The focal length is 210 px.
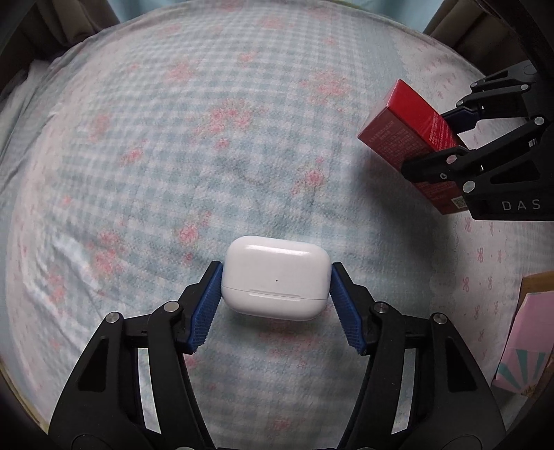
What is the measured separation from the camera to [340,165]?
0.539 ft

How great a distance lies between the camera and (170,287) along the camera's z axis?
0.135 metres

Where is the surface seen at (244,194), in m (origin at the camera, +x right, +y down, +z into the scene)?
(-0.025, -0.012, 0.154)

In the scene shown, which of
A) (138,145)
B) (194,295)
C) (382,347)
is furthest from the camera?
(138,145)

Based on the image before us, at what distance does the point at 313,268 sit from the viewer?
0.102m

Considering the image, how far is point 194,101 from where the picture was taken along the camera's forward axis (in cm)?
17.7

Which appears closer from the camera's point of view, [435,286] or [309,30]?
[435,286]

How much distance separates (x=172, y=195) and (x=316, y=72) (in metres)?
0.188

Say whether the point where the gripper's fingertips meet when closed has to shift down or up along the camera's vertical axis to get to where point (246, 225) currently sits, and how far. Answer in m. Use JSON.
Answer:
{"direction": "up", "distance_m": 0.025}

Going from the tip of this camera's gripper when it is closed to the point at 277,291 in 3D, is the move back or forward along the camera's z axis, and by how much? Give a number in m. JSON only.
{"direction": "back", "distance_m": 0.033}

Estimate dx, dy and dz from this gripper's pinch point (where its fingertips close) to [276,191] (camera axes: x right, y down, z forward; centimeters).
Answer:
(-0.1, -4.9, 2.6)

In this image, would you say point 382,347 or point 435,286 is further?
point 435,286

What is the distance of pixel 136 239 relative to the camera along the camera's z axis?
0.464 ft

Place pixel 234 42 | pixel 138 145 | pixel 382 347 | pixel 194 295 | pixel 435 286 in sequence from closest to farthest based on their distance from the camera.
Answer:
pixel 382 347, pixel 194 295, pixel 435 286, pixel 138 145, pixel 234 42

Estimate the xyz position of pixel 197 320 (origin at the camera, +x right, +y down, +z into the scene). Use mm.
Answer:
(-30, 41, 68)

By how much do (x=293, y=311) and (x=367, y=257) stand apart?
0.258 ft

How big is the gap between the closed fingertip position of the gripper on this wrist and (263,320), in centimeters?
4.1

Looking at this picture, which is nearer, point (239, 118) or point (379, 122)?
point (379, 122)

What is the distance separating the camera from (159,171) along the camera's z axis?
0.157 m

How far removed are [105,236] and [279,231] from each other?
15.2 centimetres

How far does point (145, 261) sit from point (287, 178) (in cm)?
12.7

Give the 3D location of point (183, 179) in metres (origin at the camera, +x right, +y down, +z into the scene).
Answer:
(-0.074, -0.025, 0.155)

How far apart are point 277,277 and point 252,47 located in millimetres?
255

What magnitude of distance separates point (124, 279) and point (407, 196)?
0.247 meters

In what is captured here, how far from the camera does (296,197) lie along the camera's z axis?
0.511 feet

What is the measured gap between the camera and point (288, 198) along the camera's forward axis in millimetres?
155

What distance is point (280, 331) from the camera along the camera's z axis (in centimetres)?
13.1
